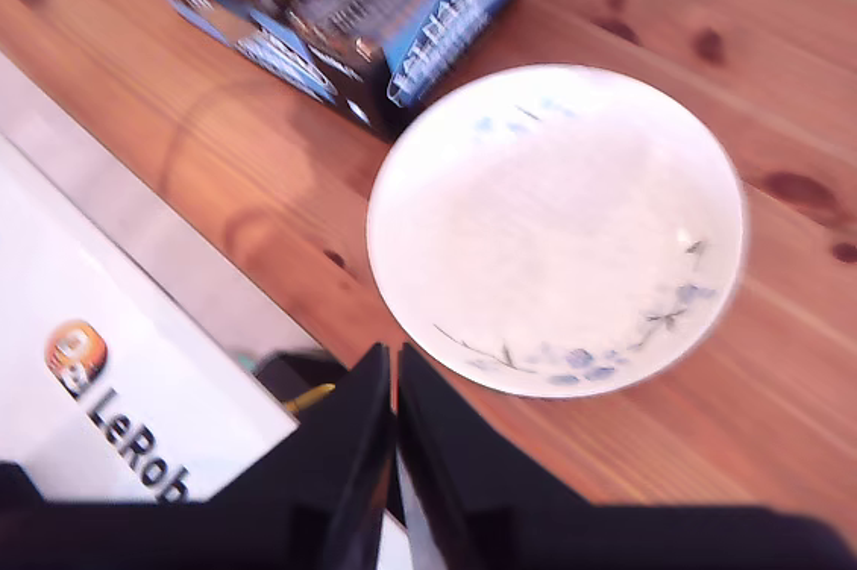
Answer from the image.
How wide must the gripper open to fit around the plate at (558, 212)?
19.3 cm
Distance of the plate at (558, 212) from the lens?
39.6 cm
